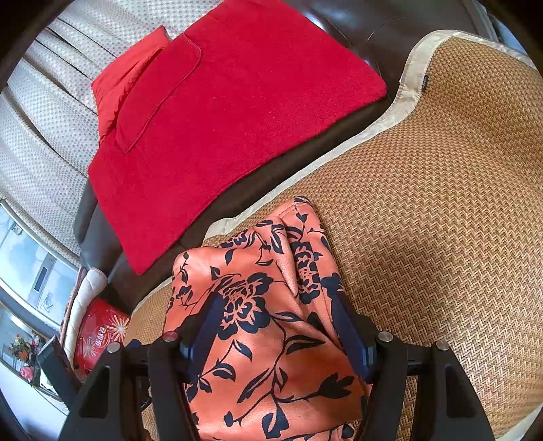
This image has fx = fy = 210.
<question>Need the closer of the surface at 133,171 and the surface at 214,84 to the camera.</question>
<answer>surface at 214,84</answer>
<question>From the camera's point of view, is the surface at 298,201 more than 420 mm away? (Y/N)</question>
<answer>N</answer>
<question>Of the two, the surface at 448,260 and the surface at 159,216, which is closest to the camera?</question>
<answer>surface at 448,260</answer>
